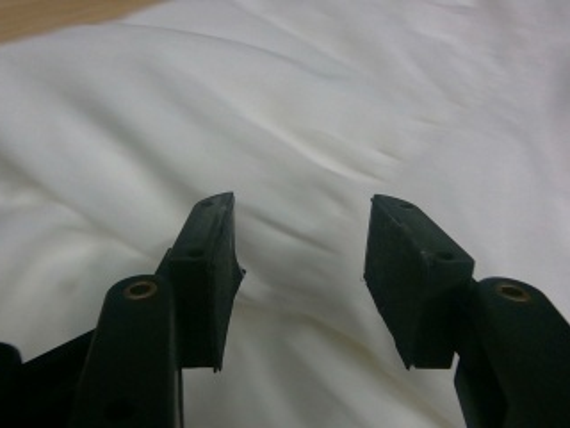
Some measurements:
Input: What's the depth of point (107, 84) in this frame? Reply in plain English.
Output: The distance between the lens and point (107, 84) is 21.9cm.
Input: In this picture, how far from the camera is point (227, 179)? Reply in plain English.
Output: Point (227, 179) sits 20.1cm from the camera.
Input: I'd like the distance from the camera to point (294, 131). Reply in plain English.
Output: The depth of point (294, 131) is 22.6cm.
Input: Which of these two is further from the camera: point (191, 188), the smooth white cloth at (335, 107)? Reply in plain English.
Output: From the camera's viewpoint, the farther of point (191, 188) and the smooth white cloth at (335, 107) is the smooth white cloth at (335, 107).
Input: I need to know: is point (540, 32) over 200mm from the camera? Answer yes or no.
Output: Yes
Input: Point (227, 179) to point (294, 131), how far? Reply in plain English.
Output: A string stretched from point (227, 179) to point (294, 131) would measure 5.3cm.
